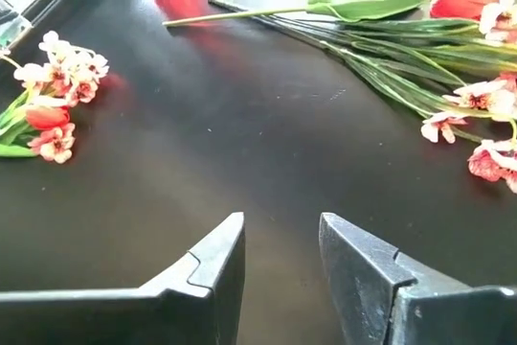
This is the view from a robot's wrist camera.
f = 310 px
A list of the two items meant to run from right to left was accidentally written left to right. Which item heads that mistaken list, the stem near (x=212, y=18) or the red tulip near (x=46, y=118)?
the red tulip
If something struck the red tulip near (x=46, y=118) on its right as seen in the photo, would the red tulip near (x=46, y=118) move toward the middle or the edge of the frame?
the edge
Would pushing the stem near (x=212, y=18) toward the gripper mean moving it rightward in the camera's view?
yes
